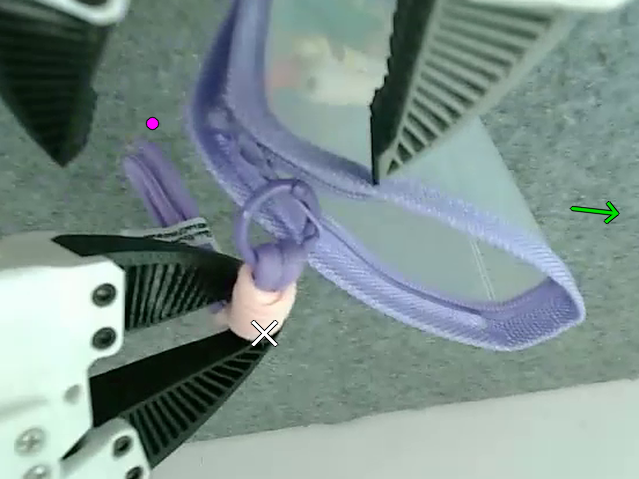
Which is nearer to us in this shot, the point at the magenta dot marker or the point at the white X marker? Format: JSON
{"value": "point at the white X marker"}
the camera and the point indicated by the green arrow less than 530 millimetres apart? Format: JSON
{"value": true}
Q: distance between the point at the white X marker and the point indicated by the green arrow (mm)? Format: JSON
{"value_mm": 310}
